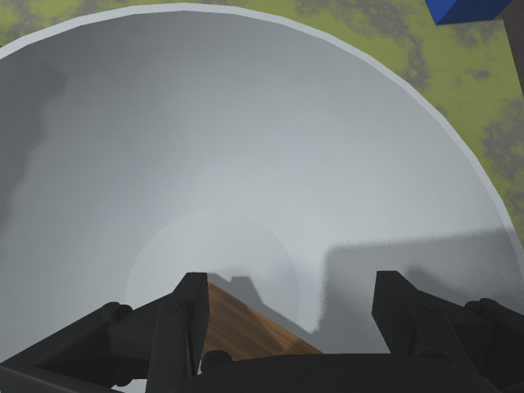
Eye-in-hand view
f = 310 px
In end-effector terms, how much left/right and up/down until the tool tip points at the bowl seen at (231,177)? (in millimetres) A rough figure will do. Positive means right and down.
-23, -26

Going 30 mm along the direction the fingers point: short of the bowl seen at (231,177) still? Reply YES or NO.
YES

Estimate how much forward motion is left before the fingertips come level with point (48,304). (in millimetres) A rough figure will do.
6

Where is point (260,106) relative to my fingertips, in my own frame? (in millimetres) A rough figure will do. Use signs: + is right and down and forward.
-10, -57, +43

